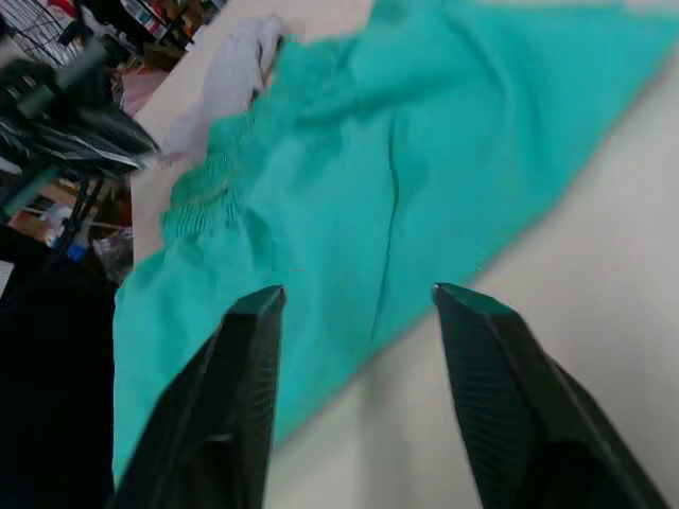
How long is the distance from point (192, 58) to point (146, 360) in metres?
0.472

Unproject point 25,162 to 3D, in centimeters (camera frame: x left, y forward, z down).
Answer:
(16.0, 21.3, -4.6)

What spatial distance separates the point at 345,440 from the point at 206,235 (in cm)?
14.4

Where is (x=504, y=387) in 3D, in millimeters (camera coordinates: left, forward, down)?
(-26, 65, 21)

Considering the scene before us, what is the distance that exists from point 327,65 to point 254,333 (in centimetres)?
22.8

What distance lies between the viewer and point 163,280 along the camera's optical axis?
227 millimetres

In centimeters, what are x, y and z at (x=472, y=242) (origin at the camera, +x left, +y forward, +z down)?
(-4.7, 14.6, -0.3)

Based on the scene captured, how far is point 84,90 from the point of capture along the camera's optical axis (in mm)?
217

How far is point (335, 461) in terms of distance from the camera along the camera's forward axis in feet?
0.480

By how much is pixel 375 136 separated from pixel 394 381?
0.352 ft

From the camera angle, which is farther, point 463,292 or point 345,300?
point 345,300

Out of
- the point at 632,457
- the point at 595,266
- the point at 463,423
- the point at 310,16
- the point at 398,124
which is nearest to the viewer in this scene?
the point at 632,457

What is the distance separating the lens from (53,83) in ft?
0.672

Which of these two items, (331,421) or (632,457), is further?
(331,421)

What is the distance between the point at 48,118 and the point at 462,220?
20.5 centimetres

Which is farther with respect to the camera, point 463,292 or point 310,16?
point 310,16

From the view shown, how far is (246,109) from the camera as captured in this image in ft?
1.072

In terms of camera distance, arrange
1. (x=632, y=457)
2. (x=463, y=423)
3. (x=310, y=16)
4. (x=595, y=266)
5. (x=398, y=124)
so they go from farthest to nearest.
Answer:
(x=310, y=16) > (x=398, y=124) > (x=595, y=266) > (x=463, y=423) > (x=632, y=457)

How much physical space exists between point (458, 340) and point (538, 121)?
97 mm

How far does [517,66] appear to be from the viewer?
0.499 feet

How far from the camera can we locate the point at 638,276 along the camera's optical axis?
0.367 ft

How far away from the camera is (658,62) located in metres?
0.130

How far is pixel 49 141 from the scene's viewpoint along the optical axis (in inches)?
7.99
